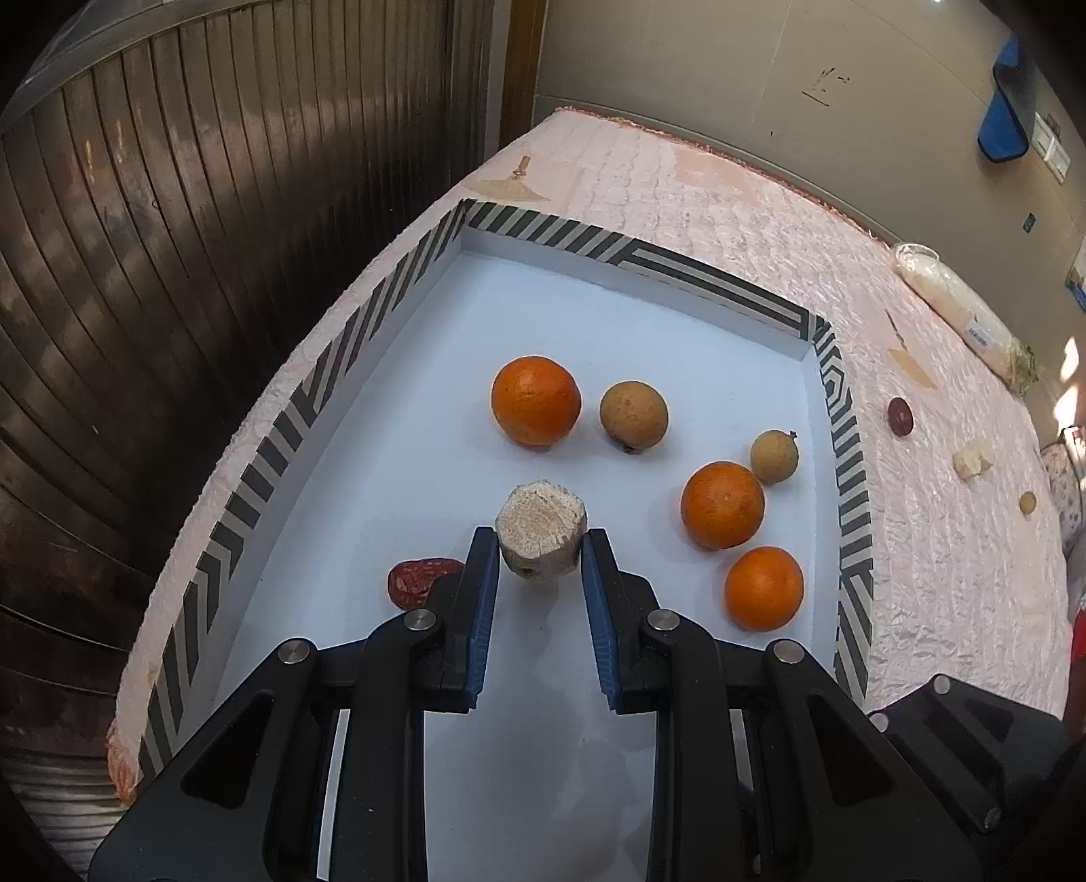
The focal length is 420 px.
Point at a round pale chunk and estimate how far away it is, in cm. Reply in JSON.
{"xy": [541, 530], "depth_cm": 11.4}
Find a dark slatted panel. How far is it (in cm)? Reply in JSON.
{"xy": [204, 272], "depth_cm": 21.5}
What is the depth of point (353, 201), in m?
0.357
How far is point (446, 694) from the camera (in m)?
0.066
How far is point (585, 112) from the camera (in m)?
0.445
